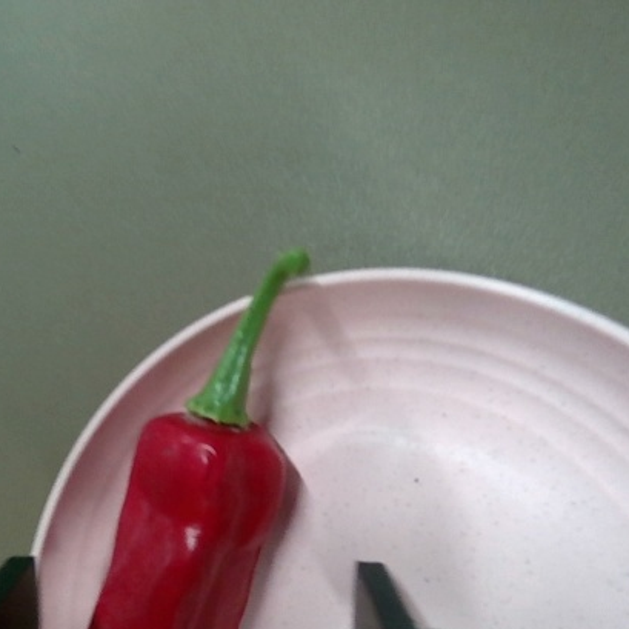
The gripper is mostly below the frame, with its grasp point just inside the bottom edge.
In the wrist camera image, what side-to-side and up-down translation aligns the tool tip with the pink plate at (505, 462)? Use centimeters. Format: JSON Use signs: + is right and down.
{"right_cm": 8.0, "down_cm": -4.1}
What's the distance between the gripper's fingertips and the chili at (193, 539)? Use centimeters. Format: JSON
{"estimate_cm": 3.1}
